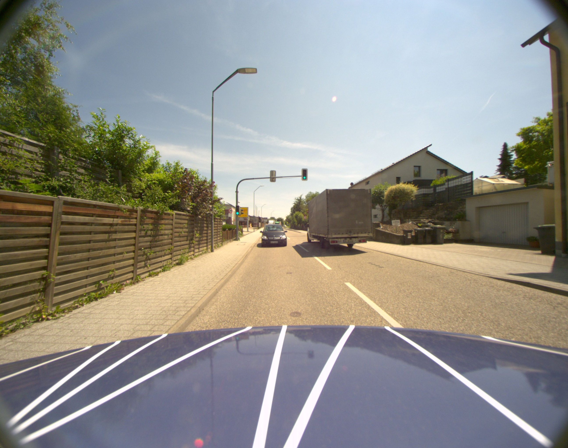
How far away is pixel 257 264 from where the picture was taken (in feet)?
27.8

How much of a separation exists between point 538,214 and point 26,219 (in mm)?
16382

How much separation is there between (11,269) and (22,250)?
0.84ft

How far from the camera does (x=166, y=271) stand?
619 cm

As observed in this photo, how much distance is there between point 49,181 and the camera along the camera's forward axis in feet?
13.3

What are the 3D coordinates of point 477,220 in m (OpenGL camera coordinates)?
(11.55, 0.37, -11.99)

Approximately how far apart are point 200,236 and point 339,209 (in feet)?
21.5

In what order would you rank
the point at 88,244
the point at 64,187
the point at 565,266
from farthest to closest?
the point at 565,266, the point at 64,187, the point at 88,244

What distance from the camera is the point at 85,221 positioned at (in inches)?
137

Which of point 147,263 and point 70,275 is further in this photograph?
point 147,263

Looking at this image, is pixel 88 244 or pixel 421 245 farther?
pixel 421 245

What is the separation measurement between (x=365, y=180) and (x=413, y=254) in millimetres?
20942

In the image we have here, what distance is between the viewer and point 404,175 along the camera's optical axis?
24936 mm

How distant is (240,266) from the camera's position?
7.73 metres

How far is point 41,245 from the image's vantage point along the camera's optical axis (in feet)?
9.45

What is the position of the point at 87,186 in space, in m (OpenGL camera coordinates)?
(-5.07, 1.03, -5.13)

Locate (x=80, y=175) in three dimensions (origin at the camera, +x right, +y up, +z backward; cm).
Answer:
(-501, 123, -489)

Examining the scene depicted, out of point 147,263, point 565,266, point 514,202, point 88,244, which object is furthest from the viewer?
point 514,202

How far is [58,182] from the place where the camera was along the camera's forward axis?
4380mm

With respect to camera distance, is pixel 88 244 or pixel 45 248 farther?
pixel 88 244

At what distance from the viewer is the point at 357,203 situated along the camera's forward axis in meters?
9.32

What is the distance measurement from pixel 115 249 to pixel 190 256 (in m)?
3.94

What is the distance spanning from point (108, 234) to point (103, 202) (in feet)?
3.00
